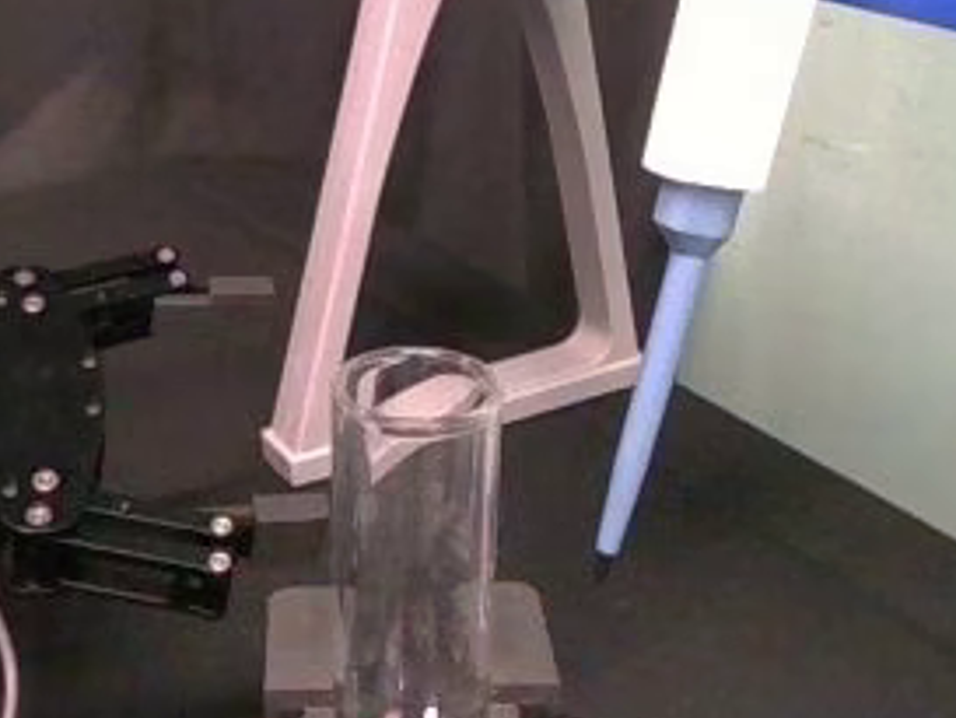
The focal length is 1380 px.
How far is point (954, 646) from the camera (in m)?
0.43
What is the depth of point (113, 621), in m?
0.44
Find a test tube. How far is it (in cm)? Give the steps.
Position in the image: (407, 450)
Opposite edges: (344, 628), (485, 628)
Span in the image = 485 − 344 = 141 px
True span ≈ 1.5 cm
Distance from the camera = focal length × true span / span in the image = 1380 × 1.5 / 141 = 14.7 cm
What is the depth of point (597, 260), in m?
0.56
